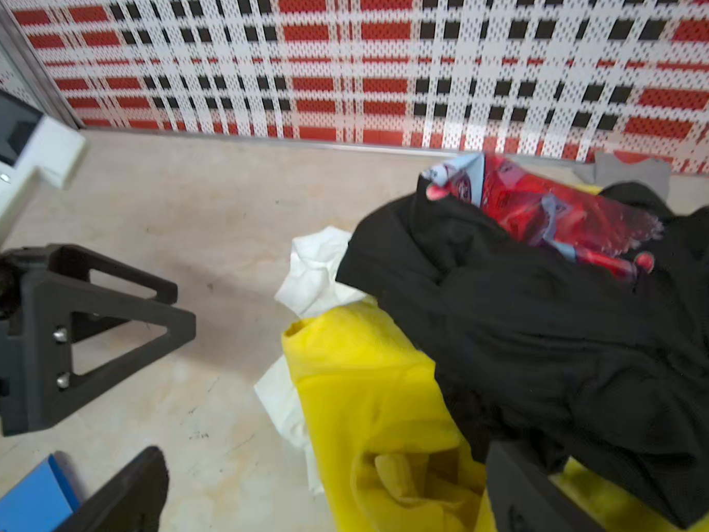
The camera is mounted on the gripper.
Which horizontal way, in image terms, does the bright yellow garment @ column 402, row 475 need to be moved to align with the gripper?
a: right
b: left
b
Is the black garment @ column 660, row 378 currently positioned left of the claw?
a: No
b: Yes
a
To get the bright yellow garment @ column 402, row 475 onto the black garment @ column 660, row 378, is the required image direction down or up?
a: down
b: up
b
Would the fingertips end up short of the black garment @ column 660, row 378 if the gripper moved forward exactly 3.3cm?
a: No
b: Yes
b
fingertips short of the bright yellow garment @ column 402, row 475 after moving the gripper 3cm forward?
a: No
b: Yes
b
